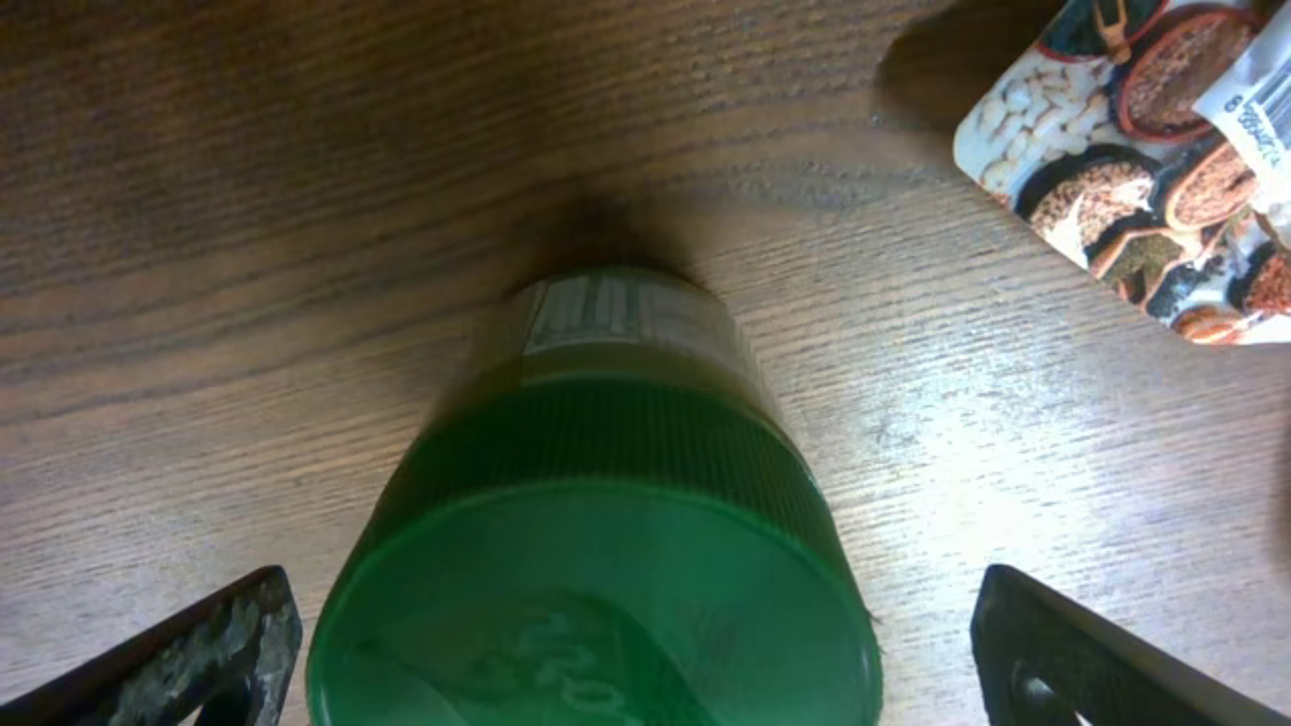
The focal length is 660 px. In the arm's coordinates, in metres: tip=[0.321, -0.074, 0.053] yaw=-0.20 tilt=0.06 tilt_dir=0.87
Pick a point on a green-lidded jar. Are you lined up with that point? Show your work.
Green-lidded jar: at (598, 581)
Going straight down, the gripper lands at: (633, 410)
Error right in the image ~ -0.004 m
Error up in the image ~ 0.022 m, after correcting for the viewing angle (in raw pixels, the point is below the landing spot)
Image right, in the arm's axes = (cos(yaw), sin(yaw)) = (cos(-0.20), sin(-0.20)) = (0.980, -0.199)
Image up, in the arm's axes = (-sin(yaw), cos(yaw)) = (0.199, 0.980)
Move = error right * image right + error up * image up = -0.004 * (0.980, -0.199) + 0.022 * (0.199, 0.980) = (0.000, 0.022) m
Target = tip + move = (0.321, -0.074) + (0.000, 0.022) = (0.321, -0.052) m
Distance to move = sqrt(0.000**2 + 0.022**2) = 0.022 m
Lined up (within 0.02 m)? 0.022 >= 0.02, so no
